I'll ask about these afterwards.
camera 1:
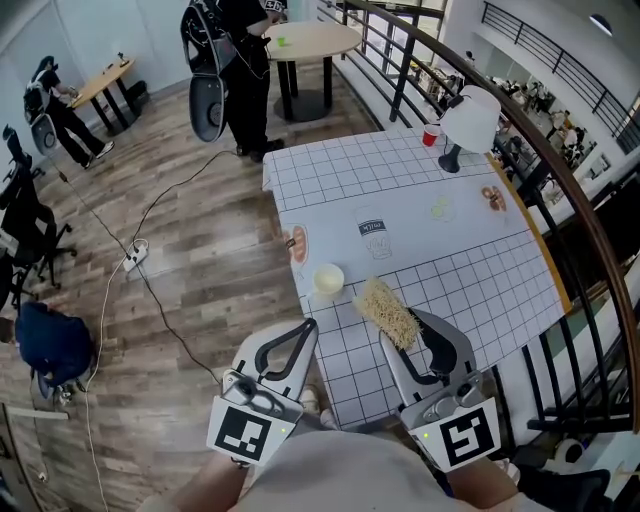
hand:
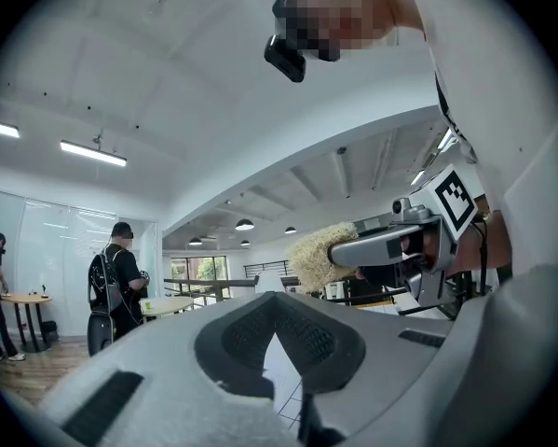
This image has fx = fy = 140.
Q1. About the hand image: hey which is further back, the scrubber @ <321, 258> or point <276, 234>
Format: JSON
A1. {"estimate": "point <276, 234>"}

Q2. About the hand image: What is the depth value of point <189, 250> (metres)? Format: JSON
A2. {"estimate_m": 5.48}

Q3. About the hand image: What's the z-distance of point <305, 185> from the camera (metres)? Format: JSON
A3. {"estimate_m": 5.40}

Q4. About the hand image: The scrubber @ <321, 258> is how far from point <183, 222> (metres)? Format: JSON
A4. {"estimate_m": 3.13}

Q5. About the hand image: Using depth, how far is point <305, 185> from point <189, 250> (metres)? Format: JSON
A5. {"estimate_m": 5.60}

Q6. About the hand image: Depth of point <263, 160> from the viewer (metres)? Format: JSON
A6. {"estimate_m": 1.54}

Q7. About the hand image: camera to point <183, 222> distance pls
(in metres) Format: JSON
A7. {"estimate_m": 2.57}

